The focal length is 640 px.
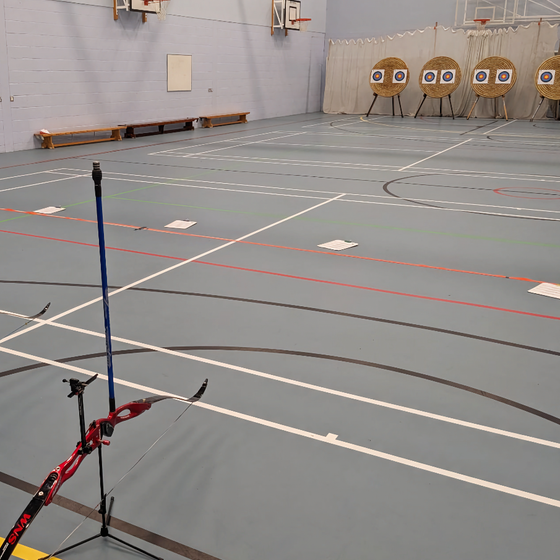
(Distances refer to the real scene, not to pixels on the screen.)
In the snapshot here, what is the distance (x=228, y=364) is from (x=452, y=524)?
1509mm

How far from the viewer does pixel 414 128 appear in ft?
52.9

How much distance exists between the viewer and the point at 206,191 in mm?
7986

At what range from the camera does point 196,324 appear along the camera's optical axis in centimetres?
386

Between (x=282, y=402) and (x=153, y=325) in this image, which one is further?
(x=153, y=325)

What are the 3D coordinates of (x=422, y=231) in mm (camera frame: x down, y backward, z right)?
(-475, -6232, 1390)

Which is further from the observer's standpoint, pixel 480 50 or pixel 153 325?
pixel 480 50

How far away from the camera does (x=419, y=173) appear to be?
9407 mm

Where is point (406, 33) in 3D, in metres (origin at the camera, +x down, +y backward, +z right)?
(-7.50, -19.58, 3.87)

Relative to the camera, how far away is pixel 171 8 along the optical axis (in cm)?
1405

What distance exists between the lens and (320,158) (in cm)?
1094

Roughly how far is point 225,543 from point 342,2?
20.9 m

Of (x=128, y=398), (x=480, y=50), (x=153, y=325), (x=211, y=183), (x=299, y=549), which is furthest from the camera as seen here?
(x=480, y=50)

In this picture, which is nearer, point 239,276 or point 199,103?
point 239,276

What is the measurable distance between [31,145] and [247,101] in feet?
23.8

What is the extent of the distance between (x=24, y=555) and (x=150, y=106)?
43.2 ft

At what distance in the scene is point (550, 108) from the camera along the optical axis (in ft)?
61.0

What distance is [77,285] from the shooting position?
4523 millimetres

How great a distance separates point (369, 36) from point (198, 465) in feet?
65.7

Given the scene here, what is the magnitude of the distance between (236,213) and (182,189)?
5.10ft

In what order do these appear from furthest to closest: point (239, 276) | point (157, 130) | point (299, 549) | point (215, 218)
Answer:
point (157, 130) → point (215, 218) → point (239, 276) → point (299, 549)

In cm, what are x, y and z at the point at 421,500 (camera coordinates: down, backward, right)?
(79, -228, 50)

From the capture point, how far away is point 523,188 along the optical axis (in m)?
8.37
